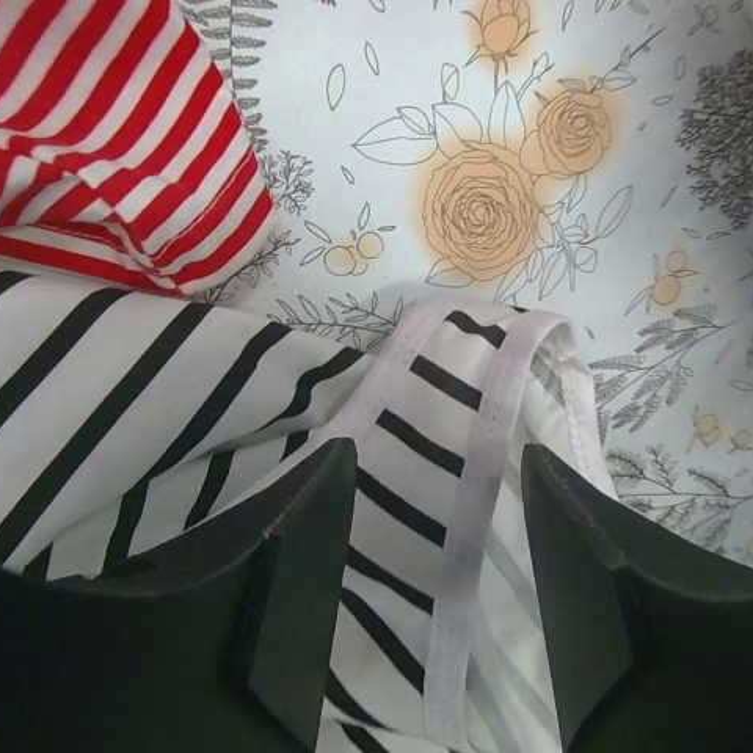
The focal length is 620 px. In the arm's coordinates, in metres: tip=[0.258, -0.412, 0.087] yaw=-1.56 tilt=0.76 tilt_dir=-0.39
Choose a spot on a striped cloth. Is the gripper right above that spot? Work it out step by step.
Striped cloth: at (104, 163)
Going straight down, the gripper lands at: (416, 438)
Error right in the image ≈ -0.070 m
Error up in the image ≈ 0.069 m
Image right, in the arm's axes = (cos(yaw), sin(yaw)) = (cos(-1.56), sin(-1.56)) = (0.011, -1.000)
Image up, in the arm's axes = (-sin(yaw), cos(yaw)) = (1.000, 0.011)
Move = error right × image right + error up × image up = -0.070 × (0.011, -1.000) + 0.069 × (1.000, 0.011) = (0.068, 0.071) m
Goal = tip + move = (0.258, -0.412) + (0.068, 0.071) = (0.326, -0.341) m
Length of the move = √(0.068² + 0.071²) = 0.098 m
Lined up (within 0.02 m)? 0.098 ≥ 0.02, so no
